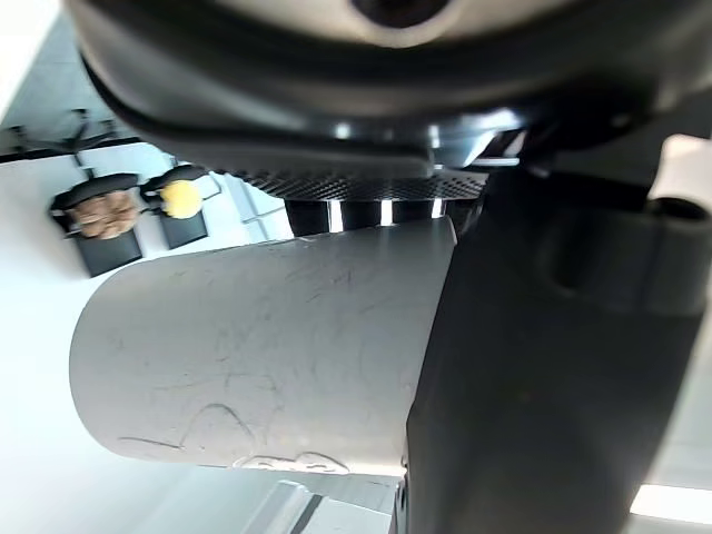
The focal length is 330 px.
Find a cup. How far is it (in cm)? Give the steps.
Position in the image: (255, 356)
Edges: (257, 466), (263, 243)
Apparent size = sqrt((263 - 257)^2 + (466 - 243)^2) = 223 px
Physical size: about 5.4 cm
Distance = focal length * physical size / apparent size = 330 * 5.4 / 223 = 8.0 cm
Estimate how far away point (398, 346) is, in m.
0.067
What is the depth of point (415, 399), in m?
0.064
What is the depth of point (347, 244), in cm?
7.7
